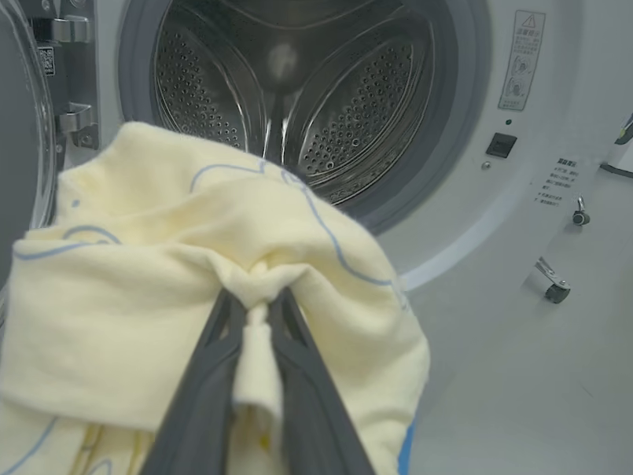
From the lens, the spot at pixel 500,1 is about 327 millimeters away.
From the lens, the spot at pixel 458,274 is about 447 millimeters away.
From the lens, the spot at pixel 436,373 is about 534 millimeters away.
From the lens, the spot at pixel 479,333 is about 497 millimeters away.
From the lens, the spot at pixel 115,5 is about 291 millimeters away.
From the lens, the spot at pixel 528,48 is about 349 millimeters away.
